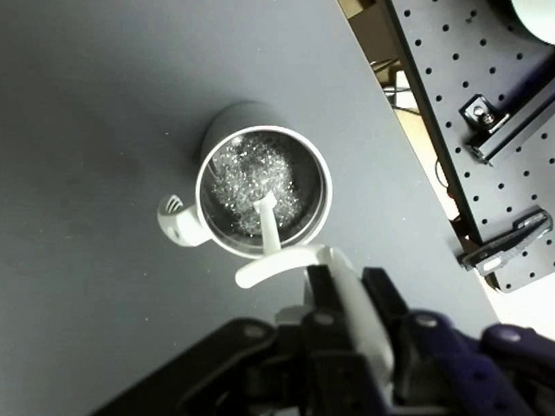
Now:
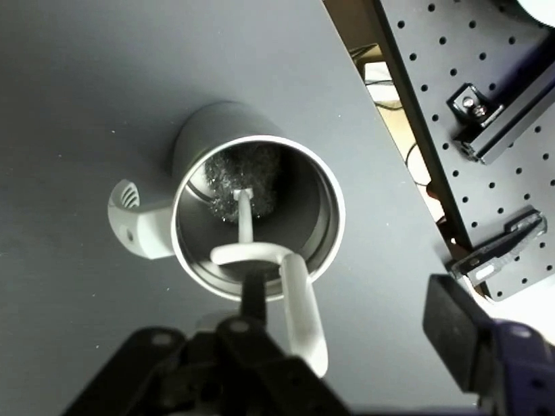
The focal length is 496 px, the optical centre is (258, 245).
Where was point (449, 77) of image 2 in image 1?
[461, 89]
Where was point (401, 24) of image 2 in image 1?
[418, 42]
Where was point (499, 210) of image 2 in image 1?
[508, 209]
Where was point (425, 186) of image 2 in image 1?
[446, 189]
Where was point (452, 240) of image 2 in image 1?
[466, 236]
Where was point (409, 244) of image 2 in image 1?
[424, 237]
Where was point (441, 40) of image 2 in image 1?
[454, 56]
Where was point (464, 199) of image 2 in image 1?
[475, 198]
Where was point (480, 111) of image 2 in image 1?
[489, 119]
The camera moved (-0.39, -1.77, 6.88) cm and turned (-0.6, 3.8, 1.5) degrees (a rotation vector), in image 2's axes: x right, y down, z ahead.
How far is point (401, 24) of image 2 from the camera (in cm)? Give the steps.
In image 1: (418, 42)
Lens distortion: small
Without the rotation = (418, 42) rotated by (0.6, -3.8, -1.5) degrees = (378, 36)
Shift in x = 378 - 401 = -23 px
Pixels from centre = 378 - 258 = 120 px
Depth = (focal length × move right - pixels from centre × move ahead) / shift = (496 × (-0.39) - 120 × 6.88) / (-23) = (-193.44 - 825.6) / (-23) = -1019.04 / (-23) = 44.3 cm
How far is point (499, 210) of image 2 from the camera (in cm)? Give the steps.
In image 1: (508, 209)
Lens distortion: small
Without the rotation = (508, 209) rotated by (0.6, -3.8, -1.5) degrees = (467, 199)
Shift in x = 467 - 499 = -32 px
Pixels from centre = 467 - 258 = 209 px
Depth = (focal length × move right - pixels from centre × move ahead) / shift = (496 × (-0.39) - 209 × 6.88) / (-32) = (-193.44 - 1437.92) / (-32) = -1631.36 / (-32) = 51.0 cm
